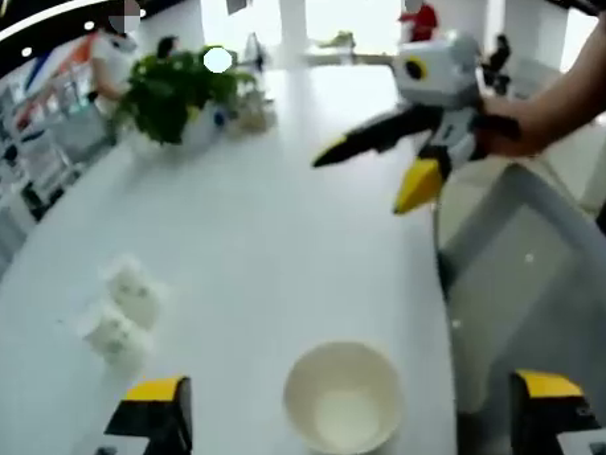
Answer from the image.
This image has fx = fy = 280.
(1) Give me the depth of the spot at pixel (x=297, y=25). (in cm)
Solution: 440.4 centimetres
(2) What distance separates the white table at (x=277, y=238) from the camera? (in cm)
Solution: 40.0 centimetres
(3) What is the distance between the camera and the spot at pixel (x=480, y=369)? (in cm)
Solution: 22.1 centimetres
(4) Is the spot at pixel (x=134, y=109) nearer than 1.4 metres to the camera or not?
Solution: yes
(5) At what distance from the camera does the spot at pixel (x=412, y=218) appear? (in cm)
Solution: 39.6 centimetres
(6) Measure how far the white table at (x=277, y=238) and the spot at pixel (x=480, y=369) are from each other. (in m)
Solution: 0.309 metres
